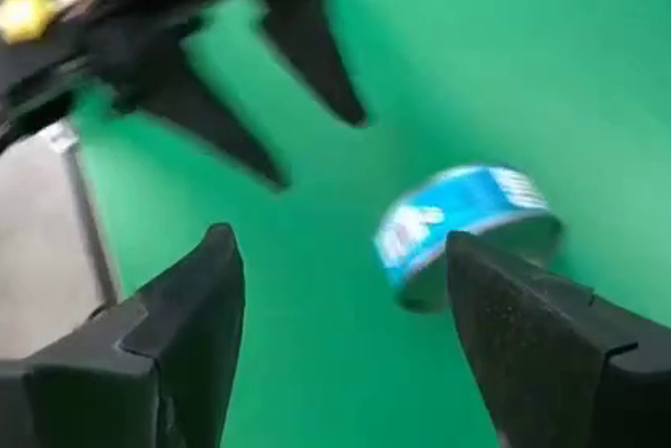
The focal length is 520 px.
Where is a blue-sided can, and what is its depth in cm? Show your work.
Pixel: (480, 199)
Edges: (382, 265), (543, 197)
Apparent size = √((543 − 382)² + (265 − 197)²) = 175 px
Physical size ≈ 7.9 cm
Distance from the camera = focal length × physical size / apparent size = 520 × 7.9 / 175 = 23.5 cm
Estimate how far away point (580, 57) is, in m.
0.308
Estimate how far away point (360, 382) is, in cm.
30.2
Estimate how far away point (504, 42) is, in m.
0.339
